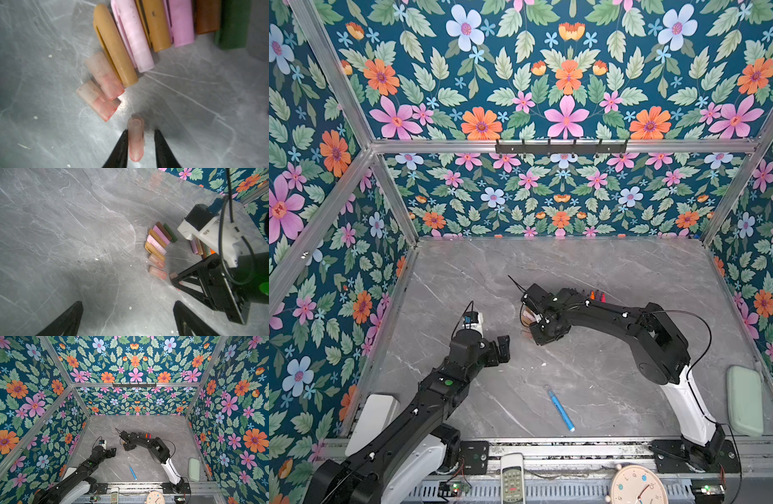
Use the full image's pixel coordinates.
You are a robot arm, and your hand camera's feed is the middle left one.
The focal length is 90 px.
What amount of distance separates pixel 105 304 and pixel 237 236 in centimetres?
20.6

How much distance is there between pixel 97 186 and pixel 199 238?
266 mm

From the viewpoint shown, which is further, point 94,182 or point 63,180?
point 94,182

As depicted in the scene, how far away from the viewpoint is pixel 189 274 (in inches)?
6.47

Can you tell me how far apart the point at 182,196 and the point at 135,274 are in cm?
37.9

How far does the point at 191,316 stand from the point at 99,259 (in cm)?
15.9

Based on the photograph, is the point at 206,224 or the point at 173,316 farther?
the point at 173,316

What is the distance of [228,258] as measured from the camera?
4.75 inches

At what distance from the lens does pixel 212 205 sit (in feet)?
0.44

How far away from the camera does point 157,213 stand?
28.9 centimetres

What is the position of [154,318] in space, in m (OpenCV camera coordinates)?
(0.047, 0.114, 0.175)

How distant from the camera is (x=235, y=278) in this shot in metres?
0.12

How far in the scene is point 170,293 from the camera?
204 millimetres

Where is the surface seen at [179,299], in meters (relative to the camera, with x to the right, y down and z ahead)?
(0.110, 0.095, 0.205)

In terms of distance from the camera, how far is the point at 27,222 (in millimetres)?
169

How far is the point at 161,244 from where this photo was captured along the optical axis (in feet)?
0.77

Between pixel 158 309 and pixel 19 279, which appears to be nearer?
pixel 19 279
